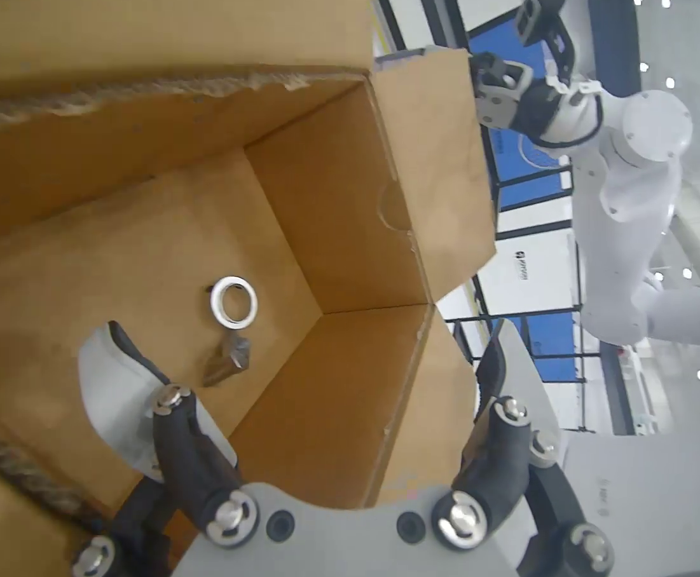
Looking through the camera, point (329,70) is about 0.196 meters away.
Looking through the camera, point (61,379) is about 0.175 meters away.
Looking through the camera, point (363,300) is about 0.373 meters away.
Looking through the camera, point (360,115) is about 0.270 meters away.
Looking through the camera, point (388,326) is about 0.330 meters away.
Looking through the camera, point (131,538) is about 0.066 meters away.
